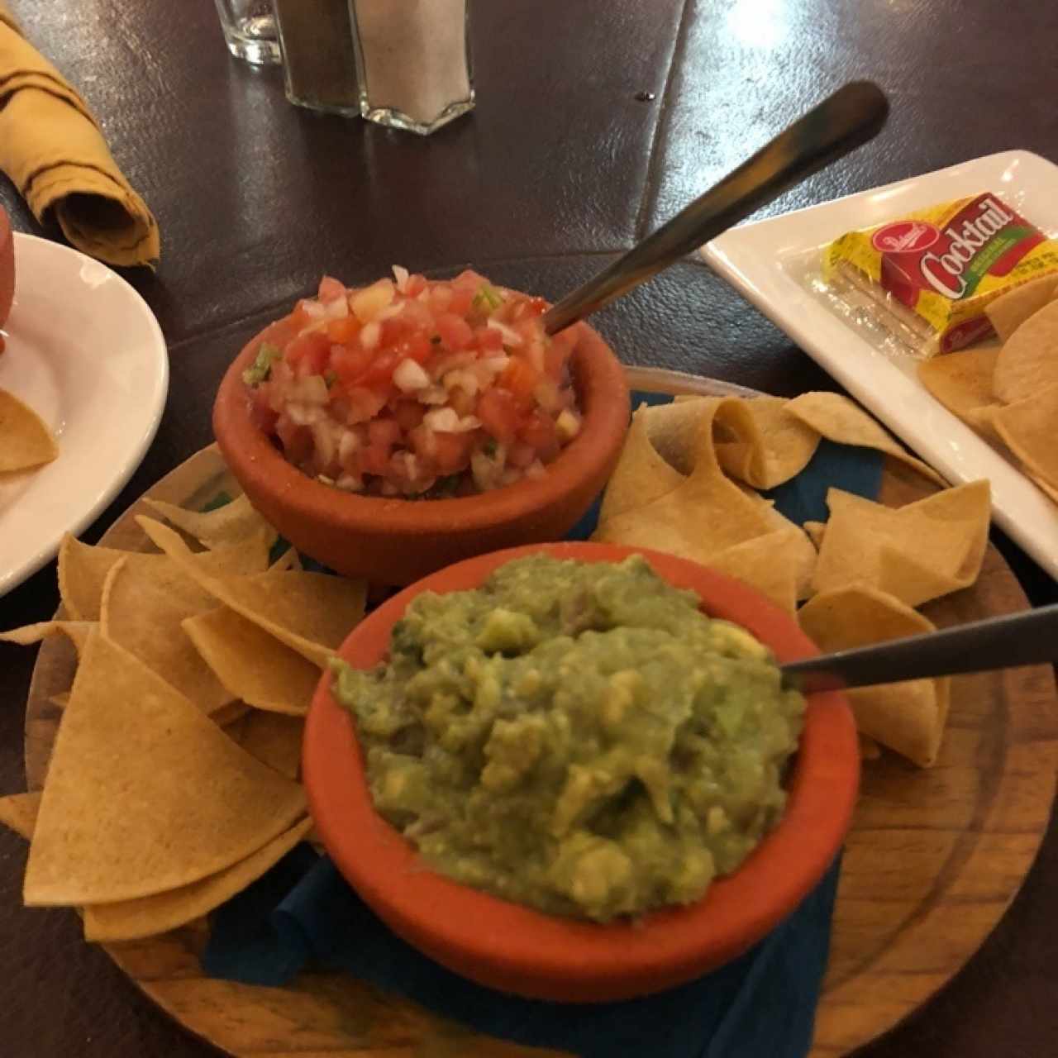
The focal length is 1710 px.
the stack of tortilla chips seen at column 792, row 561 camera depth ... 0.470 m
Euclidean distance point column 447, row 717 to the tortilla chip seen at column 144, row 792 ... 0.094 m
lens-to-diced tomato seen at column 397, row 415 distance ... 0.459 m
depth at the tortilla chip seen at column 144, row 792 ... 0.428 m
